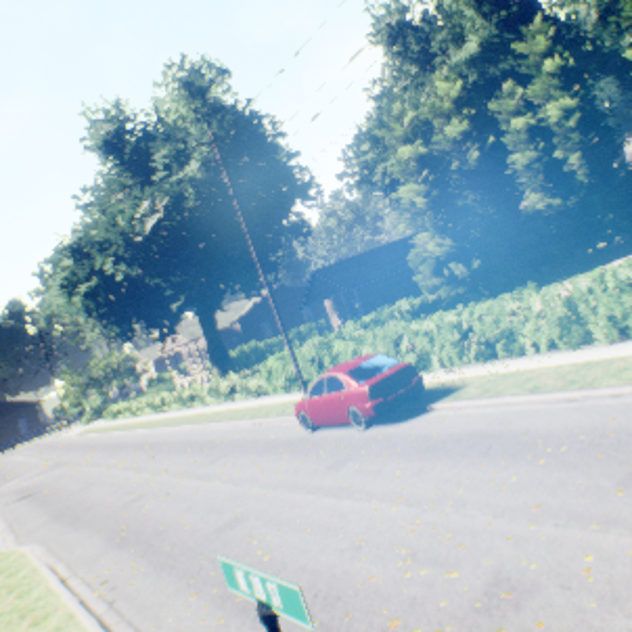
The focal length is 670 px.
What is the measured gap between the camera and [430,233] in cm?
3672

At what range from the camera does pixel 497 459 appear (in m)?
11.8

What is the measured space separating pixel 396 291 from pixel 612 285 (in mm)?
36336

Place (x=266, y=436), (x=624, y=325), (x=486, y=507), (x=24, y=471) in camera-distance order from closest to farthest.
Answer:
(x=486, y=507), (x=624, y=325), (x=266, y=436), (x=24, y=471)

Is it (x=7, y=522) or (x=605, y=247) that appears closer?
(x=7, y=522)

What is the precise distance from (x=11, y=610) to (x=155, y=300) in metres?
37.3

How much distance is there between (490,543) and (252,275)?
37398mm

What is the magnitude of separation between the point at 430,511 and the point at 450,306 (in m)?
29.6

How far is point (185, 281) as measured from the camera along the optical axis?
47.6 metres

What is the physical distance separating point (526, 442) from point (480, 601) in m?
4.85

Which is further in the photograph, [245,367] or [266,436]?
[245,367]

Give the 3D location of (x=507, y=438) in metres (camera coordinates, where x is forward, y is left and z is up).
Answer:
(12.70, -3.52, -2.14)

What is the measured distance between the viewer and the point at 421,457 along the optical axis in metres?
13.7

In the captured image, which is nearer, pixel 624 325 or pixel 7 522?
pixel 624 325

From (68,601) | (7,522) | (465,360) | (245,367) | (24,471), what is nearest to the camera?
(68,601)

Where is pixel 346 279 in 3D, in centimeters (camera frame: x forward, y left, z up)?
(4730, -218, 282)

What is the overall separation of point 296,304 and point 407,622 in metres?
64.9

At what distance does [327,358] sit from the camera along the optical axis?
27.9 meters

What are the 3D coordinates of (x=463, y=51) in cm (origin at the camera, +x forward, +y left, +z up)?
(4758, -1117, 2003)

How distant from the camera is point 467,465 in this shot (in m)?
12.1

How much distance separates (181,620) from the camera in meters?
10.7

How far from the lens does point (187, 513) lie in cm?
1705

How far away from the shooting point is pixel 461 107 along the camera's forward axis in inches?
1532
